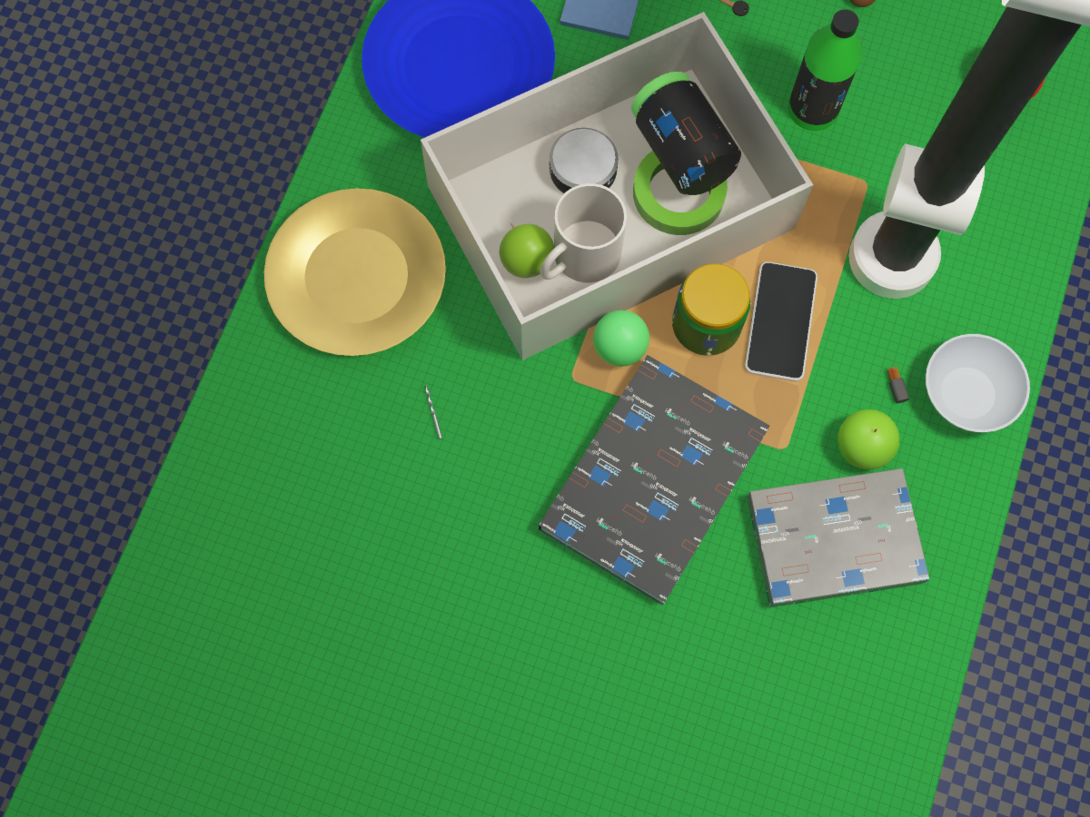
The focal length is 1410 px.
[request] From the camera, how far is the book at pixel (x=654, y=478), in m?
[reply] 1.63 meters.
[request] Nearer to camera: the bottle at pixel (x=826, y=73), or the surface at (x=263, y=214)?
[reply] The bottle at pixel (x=826, y=73).
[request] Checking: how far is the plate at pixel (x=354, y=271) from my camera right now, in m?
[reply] 1.73 meters.
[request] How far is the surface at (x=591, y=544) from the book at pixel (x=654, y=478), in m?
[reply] 0.11 meters.
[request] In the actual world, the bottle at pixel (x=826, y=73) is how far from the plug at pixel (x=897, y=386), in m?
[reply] 0.38 meters.
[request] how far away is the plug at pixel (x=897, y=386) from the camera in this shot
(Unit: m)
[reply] 1.68 meters.
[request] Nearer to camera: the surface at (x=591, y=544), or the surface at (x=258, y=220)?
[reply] The surface at (x=591, y=544).
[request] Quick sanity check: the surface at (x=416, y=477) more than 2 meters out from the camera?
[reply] No.
